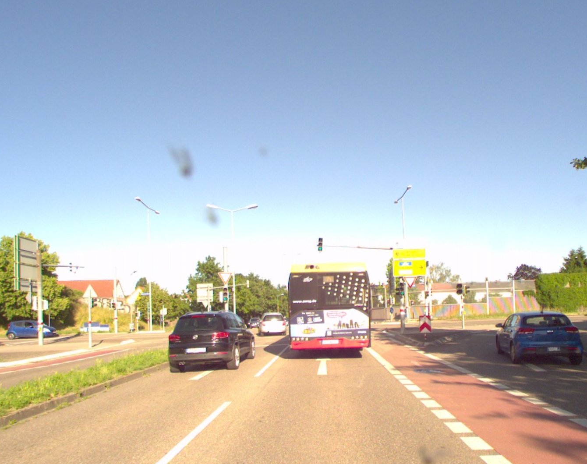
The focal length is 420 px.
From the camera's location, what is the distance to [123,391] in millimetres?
8950

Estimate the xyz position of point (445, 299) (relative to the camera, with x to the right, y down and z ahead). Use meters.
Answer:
(21.77, 9.48, 58.08)

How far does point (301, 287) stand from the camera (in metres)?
12.8

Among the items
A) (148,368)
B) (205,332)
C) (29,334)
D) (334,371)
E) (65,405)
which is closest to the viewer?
(65,405)

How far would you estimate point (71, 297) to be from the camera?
6228 centimetres

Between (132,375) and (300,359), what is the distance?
4864 millimetres

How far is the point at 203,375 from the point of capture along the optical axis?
420 inches

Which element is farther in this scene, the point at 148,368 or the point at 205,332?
the point at 148,368

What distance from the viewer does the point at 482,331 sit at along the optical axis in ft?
76.9

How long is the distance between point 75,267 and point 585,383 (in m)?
35.2

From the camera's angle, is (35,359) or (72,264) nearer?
(35,359)

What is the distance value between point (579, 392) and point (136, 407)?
7.79m

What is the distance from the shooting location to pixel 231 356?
1116 centimetres

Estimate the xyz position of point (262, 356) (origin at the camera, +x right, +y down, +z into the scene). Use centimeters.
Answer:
(-106, 434, 1464)

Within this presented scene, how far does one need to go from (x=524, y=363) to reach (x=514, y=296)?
5319 centimetres

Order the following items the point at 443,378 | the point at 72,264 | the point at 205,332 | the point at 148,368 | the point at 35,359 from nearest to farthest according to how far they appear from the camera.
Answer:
the point at 443,378 < the point at 205,332 < the point at 148,368 < the point at 35,359 < the point at 72,264

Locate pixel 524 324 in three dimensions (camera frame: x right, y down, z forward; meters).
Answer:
(6.18, 2.38, 10.61)

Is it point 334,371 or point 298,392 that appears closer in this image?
point 298,392

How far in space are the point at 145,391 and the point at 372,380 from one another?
4.82 metres

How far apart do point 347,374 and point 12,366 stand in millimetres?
14208

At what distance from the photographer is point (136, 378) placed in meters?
10.8

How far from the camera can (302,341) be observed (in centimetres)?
1254

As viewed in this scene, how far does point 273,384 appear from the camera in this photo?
28.3 ft
